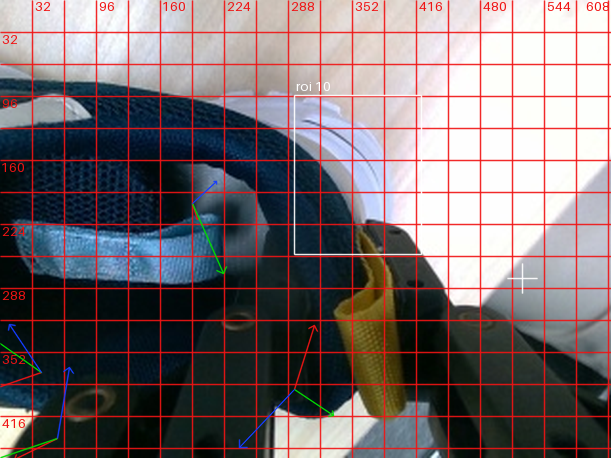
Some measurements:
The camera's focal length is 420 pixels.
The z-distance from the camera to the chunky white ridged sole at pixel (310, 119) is 158 mm.
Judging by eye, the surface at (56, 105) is 82 mm from the camera.
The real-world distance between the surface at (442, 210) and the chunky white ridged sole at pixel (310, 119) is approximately 89 mm.
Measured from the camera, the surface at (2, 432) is 204 mm away.
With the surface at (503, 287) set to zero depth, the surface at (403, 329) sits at -272 mm.
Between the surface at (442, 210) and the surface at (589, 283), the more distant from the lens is the surface at (589, 283).
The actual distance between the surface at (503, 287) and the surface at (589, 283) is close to 63 mm.
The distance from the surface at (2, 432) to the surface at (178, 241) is 189 mm.
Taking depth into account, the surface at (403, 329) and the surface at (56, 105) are 82 mm apart.
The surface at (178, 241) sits 101 mm from the camera.
